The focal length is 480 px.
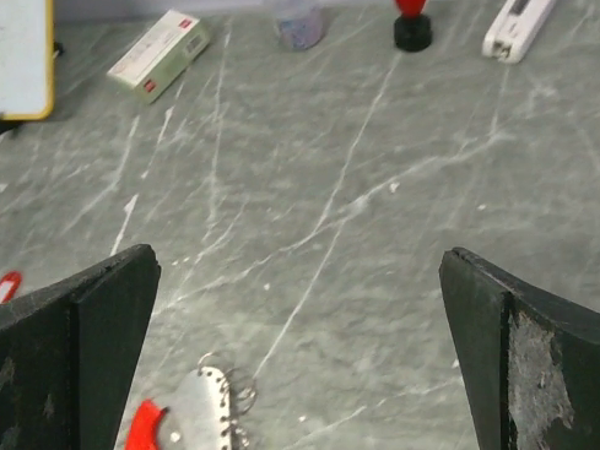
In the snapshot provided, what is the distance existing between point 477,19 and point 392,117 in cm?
15.8

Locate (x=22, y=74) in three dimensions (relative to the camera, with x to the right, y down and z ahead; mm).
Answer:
(-322, -175, 557)

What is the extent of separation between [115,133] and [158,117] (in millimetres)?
53

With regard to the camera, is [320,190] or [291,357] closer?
[291,357]

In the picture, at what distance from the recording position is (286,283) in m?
0.408

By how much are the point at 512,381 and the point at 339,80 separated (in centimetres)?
44.8

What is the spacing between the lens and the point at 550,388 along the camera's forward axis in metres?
0.081

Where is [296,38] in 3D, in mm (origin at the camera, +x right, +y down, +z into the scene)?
(-4, -208, 528)

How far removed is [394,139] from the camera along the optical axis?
45.1 centimetres

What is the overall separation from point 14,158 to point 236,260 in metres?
0.331

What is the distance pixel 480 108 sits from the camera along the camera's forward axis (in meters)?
0.444

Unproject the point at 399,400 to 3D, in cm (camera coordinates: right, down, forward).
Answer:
(7.0, 12.3, 34.4)

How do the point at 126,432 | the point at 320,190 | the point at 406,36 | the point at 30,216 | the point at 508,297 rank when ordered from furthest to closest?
the point at 30,216 > the point at 406,36 > the point at 320,190 > the point at 126,432 > the point at 508,297

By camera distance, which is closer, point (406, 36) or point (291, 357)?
point (291, 357)

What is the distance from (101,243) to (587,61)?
0.500 m

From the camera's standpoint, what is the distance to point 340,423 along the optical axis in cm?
34.7

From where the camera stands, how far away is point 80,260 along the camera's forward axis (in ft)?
1.556

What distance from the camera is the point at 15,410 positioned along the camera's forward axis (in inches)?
3.28

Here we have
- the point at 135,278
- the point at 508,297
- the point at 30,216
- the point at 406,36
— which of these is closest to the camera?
the point at 508,297

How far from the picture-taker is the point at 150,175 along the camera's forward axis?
1.657ft

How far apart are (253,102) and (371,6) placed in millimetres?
183

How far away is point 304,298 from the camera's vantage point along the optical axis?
398 mm

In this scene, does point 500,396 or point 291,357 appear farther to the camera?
point 291,357
